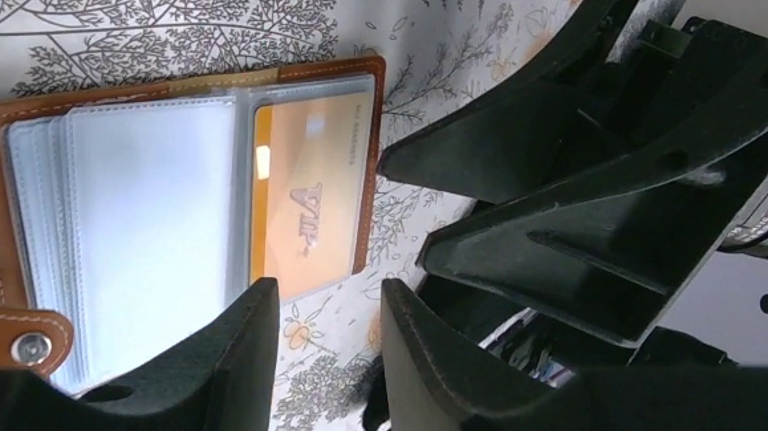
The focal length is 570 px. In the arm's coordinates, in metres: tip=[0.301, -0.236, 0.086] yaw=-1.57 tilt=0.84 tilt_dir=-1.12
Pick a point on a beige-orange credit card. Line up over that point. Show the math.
Beige-orange credit card: at (311, 131)
Spot straight below the gripper: (199, 199)
Error right in the picture ≈ 0.049 m
Error up in the picture ≈ 0.010 m
Picture right, in the arm's axes = (cos(yaw), sin(yaw)) = (cos(-1.57), sin(-1.57)) = (0.001, -1.000)
Picture up, in the arm's axes = (-sin(yaw), cos(yaw)) = (1.000, 0.001)
Move = error right × picture right + error up × picture up = 0.049 × (0.001, -1.000) + 0.010 × (1.000, 0.001) = (0.010, -0.049) m
New position = tip + move = (0.301, -0.236) + (0.010, -0.049) = (0.311, -0.285) m
Length of the move = √(0.010² + (-0.049)²) = 0.050 m
Lined up before moving (within 0.02 m)? 0.050 ≥ 0.02, so no
